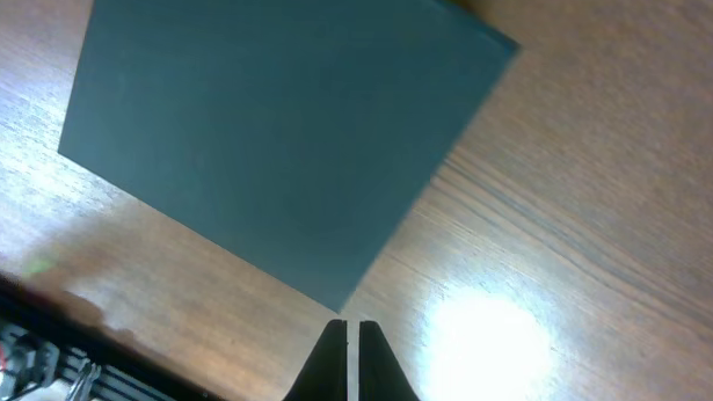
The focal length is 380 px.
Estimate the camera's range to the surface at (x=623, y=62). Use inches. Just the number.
9.7
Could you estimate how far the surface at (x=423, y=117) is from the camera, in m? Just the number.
0.193
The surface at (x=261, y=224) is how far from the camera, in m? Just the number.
0.224
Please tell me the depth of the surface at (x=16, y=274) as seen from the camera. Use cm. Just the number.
37.9
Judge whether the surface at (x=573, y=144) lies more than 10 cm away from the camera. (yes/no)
Yes.
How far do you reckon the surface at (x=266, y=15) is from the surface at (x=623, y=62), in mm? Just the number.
227
